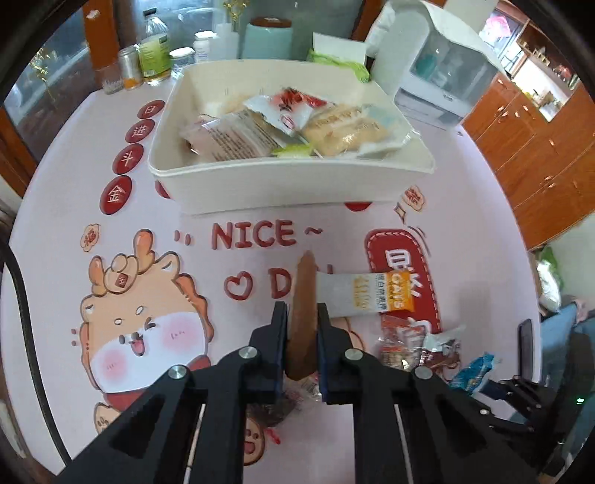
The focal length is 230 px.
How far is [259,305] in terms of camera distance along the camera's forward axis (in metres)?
0.217

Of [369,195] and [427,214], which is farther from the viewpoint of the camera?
[427,214]

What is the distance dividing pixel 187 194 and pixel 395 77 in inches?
17.95

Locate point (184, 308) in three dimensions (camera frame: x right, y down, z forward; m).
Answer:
(-0.109, 0.055, 0.201)

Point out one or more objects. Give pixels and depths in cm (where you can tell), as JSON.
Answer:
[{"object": "cream tub", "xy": [290, 182], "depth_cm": 21.5}, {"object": "brown paper packet", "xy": [303, 317], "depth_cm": 10.4}, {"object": "pink printed tablecloth", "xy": [56, 231]}]

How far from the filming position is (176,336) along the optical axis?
0.189 meters

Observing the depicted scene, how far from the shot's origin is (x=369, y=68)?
42.0cm

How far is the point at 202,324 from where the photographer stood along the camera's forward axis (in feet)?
0.654

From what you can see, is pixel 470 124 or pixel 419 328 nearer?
pixel 419 328

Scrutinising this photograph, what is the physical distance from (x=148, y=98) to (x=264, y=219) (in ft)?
1.246

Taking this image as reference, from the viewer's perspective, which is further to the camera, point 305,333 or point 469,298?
point 469,298

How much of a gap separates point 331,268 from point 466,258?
9.46 inches

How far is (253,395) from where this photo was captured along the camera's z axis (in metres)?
0.065

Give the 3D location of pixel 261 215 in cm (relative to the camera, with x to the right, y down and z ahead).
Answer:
(-3.8, -4.2, 25.3)

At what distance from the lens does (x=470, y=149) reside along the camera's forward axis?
45.2 cm

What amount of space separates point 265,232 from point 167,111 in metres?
0.182

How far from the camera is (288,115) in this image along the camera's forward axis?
9.42 inches

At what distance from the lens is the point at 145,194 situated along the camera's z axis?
0.236 meters
